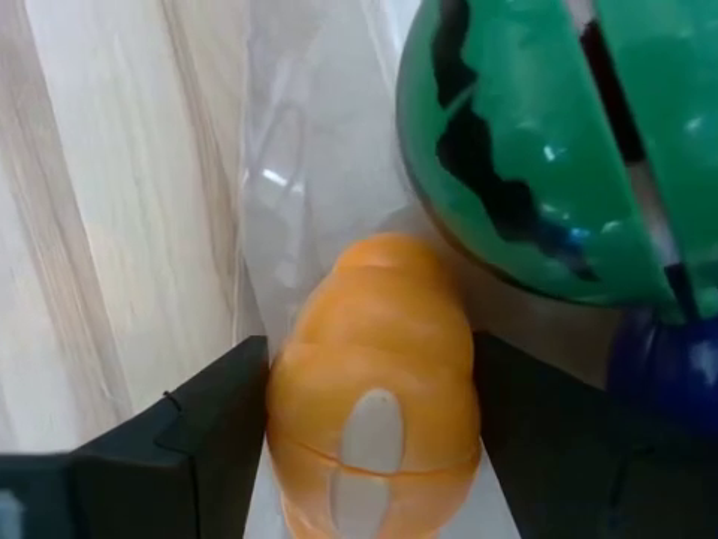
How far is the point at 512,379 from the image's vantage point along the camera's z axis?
8.6 centimetres

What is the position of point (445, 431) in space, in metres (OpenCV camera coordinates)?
(0.015, 0.028, 0.084)

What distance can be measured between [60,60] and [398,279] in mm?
97

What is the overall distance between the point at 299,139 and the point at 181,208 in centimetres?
3.2

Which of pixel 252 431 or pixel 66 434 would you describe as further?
pixel 66 434

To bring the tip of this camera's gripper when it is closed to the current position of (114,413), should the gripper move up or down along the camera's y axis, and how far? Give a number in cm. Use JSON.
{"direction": "down", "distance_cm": 1.8}

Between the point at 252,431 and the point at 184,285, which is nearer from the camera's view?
the point at 252,431

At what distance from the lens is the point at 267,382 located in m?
0.090

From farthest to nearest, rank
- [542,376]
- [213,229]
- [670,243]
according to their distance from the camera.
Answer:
[213,229] > [542,376] > [670,243]

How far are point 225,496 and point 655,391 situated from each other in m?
0.065

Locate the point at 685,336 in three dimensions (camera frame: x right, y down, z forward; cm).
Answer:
(4.6, 0.9, 7.2)

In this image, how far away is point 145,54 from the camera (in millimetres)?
107

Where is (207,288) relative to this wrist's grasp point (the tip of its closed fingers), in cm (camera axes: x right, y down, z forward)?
(-3.8, -1.5, 0.1)

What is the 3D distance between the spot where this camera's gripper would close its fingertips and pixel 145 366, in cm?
5.6

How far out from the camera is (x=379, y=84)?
0.099 m

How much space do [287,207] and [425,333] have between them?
0.041m

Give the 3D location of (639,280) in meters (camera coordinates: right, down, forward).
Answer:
(0.036, 0.001, 0.064)

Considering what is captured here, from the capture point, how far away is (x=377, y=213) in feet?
0.335

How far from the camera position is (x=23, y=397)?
0.406 feet

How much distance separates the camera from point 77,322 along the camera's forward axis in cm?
11.8

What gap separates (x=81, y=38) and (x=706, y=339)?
137mm

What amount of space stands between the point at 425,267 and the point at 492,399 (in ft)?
0.090

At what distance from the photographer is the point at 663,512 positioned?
0.054 meters

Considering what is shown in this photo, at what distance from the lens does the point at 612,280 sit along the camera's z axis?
6.5 cm

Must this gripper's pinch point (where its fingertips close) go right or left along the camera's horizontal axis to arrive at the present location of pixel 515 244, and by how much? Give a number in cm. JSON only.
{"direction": "right", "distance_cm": 1.9}

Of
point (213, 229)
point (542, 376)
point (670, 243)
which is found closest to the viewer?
point (670, 243)
